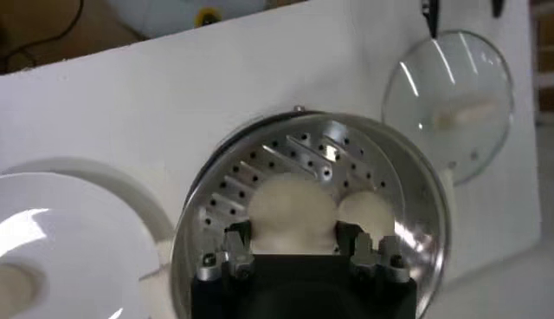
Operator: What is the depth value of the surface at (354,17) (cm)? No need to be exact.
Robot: It's roughly 47 cm from the lens.
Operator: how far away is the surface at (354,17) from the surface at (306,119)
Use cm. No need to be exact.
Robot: Estimated: 27 cm.
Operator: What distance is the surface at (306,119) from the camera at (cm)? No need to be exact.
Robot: Depth: 30 cm.
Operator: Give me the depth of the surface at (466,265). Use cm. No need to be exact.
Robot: It's about 61 cm away.
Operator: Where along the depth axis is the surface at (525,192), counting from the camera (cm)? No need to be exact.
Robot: Roughly 61 cm from the viewpoint.
